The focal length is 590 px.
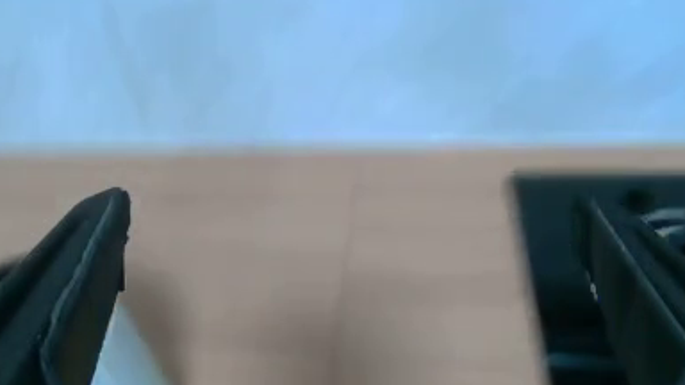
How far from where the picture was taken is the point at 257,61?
764 mm

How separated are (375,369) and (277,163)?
357 mm

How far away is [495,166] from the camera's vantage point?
2.590ft

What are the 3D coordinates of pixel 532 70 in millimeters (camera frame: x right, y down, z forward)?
(235, -151, 749)

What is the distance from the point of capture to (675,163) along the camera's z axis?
0.781 meters

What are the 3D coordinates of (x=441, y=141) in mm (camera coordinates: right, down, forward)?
(136, -69, 823)

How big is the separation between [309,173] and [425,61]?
0.699 ft

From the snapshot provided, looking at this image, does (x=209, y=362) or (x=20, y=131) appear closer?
(x=209, y=362)

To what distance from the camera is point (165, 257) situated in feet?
2.404

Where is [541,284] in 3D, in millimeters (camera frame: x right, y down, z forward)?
(216, 101, 644)

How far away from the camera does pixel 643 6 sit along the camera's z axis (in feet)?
2.275

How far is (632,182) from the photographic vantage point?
2.485ft

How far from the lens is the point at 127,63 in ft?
2.553

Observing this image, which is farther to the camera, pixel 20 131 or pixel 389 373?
pixel 20 131

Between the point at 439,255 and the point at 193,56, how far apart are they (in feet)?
1.334

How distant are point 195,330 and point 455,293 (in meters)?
0.294

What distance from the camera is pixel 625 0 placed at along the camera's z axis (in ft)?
2.268

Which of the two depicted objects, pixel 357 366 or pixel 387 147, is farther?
pixel 387 147

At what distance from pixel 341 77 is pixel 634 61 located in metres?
0.356

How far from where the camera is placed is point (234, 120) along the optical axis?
0.821 metres

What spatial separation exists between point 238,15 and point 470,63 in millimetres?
294
